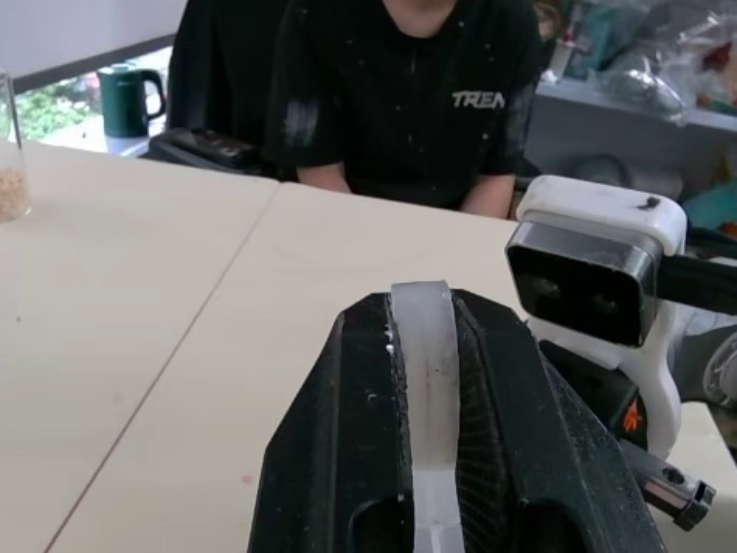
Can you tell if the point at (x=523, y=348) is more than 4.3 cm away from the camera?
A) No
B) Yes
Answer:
B) Yes
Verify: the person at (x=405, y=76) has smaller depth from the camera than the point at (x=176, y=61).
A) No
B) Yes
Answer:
B) Yes
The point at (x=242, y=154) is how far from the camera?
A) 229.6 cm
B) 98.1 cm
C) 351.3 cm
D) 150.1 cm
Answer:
B) 98.1 cm
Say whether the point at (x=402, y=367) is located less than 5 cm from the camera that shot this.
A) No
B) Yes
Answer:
A) No
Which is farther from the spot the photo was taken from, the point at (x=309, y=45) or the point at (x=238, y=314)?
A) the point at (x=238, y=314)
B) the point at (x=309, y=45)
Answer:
B) the point at (x=309, y=45)
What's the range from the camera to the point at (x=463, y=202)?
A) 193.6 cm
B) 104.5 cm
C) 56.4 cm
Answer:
B) 104.5 cm
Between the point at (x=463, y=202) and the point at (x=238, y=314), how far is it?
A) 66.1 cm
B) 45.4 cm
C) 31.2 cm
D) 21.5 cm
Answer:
A) 66.1 cm
